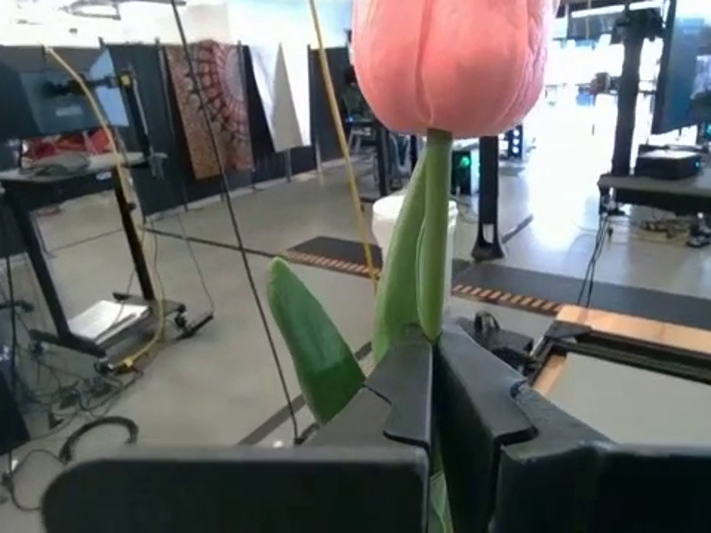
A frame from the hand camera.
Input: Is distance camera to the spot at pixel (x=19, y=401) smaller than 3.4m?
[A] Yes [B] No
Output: A
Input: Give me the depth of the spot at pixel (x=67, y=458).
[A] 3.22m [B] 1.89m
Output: B
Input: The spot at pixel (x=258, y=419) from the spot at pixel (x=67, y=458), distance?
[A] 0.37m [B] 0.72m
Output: B
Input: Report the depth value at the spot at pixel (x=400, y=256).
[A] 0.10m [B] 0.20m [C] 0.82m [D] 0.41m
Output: A
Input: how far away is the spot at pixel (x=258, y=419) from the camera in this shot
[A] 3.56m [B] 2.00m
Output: B
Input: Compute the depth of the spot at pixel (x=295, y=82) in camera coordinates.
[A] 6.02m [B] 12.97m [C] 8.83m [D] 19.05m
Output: A
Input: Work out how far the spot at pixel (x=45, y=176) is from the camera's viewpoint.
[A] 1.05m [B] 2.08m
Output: B
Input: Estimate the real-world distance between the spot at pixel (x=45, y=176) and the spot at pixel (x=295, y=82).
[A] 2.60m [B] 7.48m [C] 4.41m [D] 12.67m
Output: C
